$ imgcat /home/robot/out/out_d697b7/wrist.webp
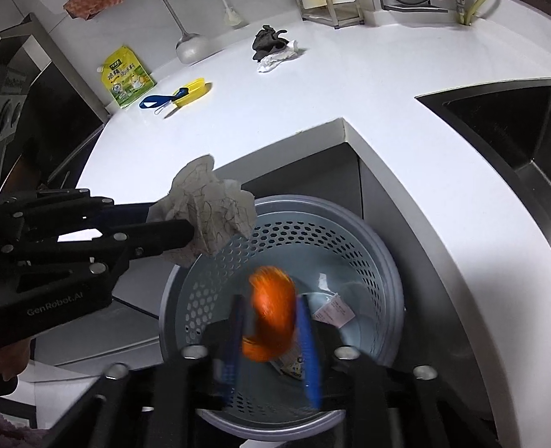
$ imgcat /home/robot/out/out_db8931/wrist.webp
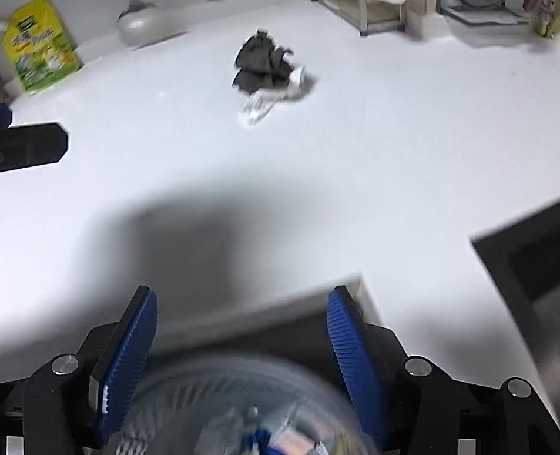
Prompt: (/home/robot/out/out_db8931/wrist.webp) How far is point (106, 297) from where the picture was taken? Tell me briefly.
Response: Estimated at 26.6 cm.

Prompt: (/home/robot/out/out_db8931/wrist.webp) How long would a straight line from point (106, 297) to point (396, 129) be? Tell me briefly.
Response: About 31.6 cm, straight-line.

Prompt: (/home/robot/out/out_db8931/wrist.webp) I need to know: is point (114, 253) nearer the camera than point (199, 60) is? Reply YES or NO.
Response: YES

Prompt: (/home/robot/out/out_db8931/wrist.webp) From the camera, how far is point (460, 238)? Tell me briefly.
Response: It's 26.3 cm away.

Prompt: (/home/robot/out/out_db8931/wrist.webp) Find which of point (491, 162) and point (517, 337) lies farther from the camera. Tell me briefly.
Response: Point (491, 162) lies farther out.

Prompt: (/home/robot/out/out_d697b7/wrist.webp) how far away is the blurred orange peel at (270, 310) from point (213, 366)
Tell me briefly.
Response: It comes to 4.5 cm.

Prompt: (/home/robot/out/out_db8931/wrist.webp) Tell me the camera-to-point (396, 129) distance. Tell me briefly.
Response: Its depth is about 34.7 cm.

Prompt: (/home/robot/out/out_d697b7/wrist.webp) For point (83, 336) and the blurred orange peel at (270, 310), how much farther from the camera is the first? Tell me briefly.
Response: by 43.3 cm

